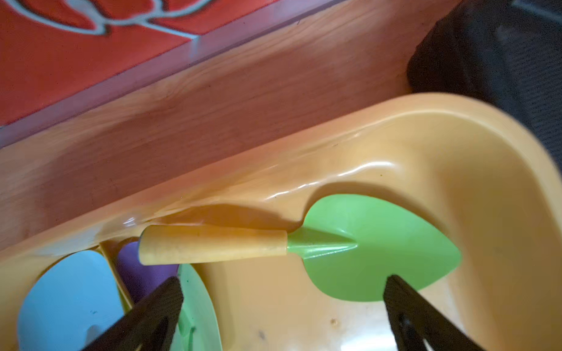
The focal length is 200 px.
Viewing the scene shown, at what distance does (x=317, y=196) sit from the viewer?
6.19 inches

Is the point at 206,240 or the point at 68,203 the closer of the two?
the point at 206,240

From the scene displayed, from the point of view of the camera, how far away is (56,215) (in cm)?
20.0

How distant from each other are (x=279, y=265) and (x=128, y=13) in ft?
0.710

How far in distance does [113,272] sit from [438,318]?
0.648 ft

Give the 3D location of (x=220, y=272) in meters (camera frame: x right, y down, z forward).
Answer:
(-0.049, 0.074, 0.168)

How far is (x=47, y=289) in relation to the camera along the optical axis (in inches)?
6.06

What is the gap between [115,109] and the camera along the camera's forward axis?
194 millimetres

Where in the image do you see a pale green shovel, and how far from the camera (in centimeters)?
[198,309], 15.7 centimeters

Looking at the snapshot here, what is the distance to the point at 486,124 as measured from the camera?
8.3cm

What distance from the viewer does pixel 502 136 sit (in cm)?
8.2

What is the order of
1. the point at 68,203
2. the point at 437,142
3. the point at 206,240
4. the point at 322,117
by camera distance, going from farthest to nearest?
the point at 68,203, the point at 322,117, the point at 206,240, the point at 437,142

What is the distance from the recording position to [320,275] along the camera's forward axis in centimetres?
15.6

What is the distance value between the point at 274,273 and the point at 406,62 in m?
0.182

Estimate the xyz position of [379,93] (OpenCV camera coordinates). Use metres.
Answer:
(0.076, -0.059, 0.156)

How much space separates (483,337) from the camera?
0.137 m

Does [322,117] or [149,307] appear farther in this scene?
[322,117]

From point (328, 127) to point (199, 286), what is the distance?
14.6 cm
